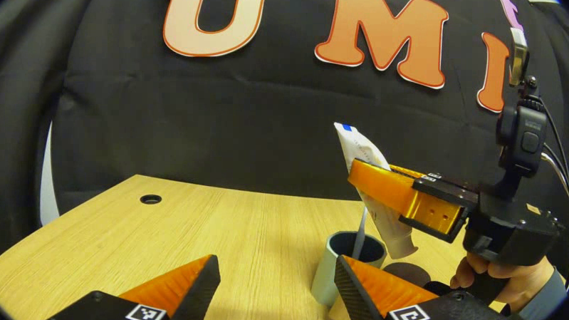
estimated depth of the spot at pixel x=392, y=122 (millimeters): 568
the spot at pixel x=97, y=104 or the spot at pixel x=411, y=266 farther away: spot at pixel x=97, y=104
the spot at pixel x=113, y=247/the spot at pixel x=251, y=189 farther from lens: spot at pixel x=251, y=189
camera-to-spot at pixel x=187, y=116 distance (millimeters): 563
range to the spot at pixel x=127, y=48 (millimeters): 477
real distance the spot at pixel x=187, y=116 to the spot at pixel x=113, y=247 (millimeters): 415
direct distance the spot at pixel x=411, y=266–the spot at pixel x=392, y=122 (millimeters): 418
